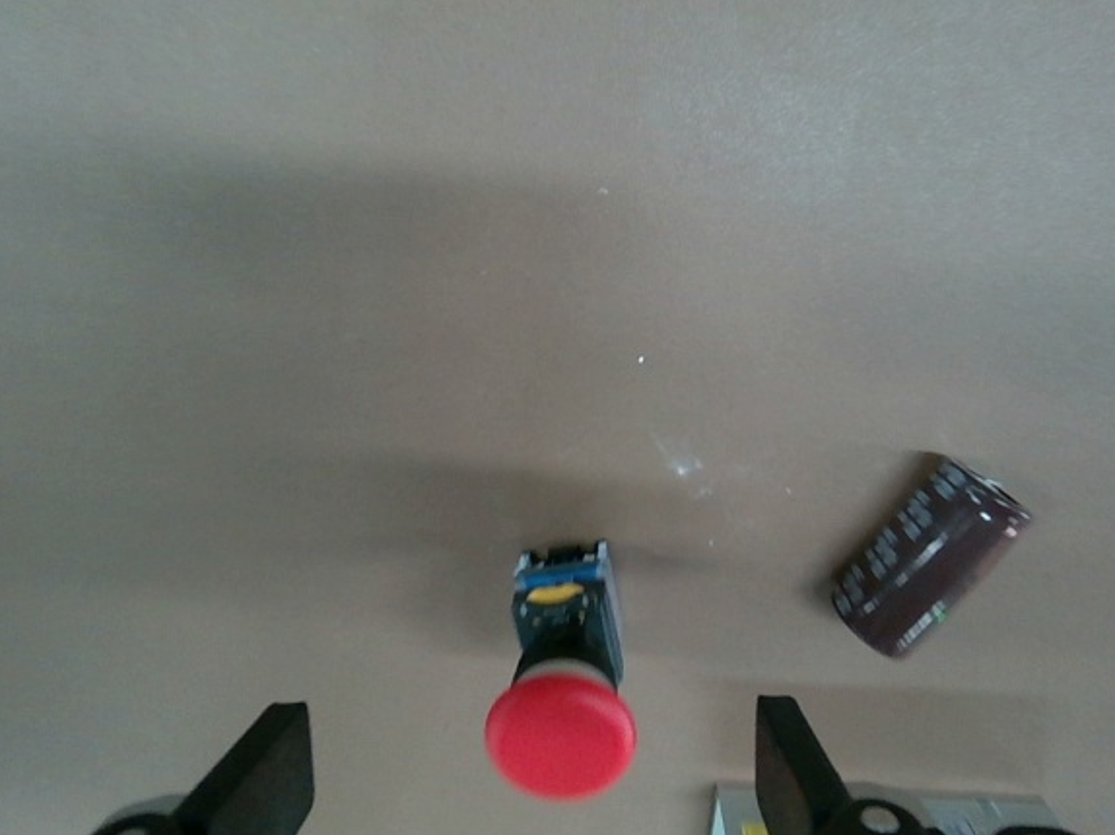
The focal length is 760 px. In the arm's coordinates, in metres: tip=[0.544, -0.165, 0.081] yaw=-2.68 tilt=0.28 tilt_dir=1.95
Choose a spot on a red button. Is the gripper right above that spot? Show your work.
Red button: pixel (560, 733)
Where the gripper would land: (559, 520)
Gap right in the picture ≈ 0.004 m
Gap up in the picture ≈ -0.022 m
Picture right, in the arm's axes = (cos(yaw), sin(yaw)) = (cos(-2.68), sin(-2.68)) = (-0.895, -0.445)
Picture up, in the arm's axes = (-sin(yaw), cos(yaw)) = (0.445, -0.895)
Move = gap right * picture right + gap up * picture up = 0.004 * (-0.895, -0.445) + (-0.022) * (0.445, -0.895) = (-0.013, 0.018) m
Goal = tip + move = (0.544, -0.165) + (-0.013, 0.018) = (0.531, -0.147) m
Length of the move = sqrt((-0.013)^2 + 0.018^2) = 0.022 m
Lined up (within 0.02 m)? 0.022 >= 0.02, so no
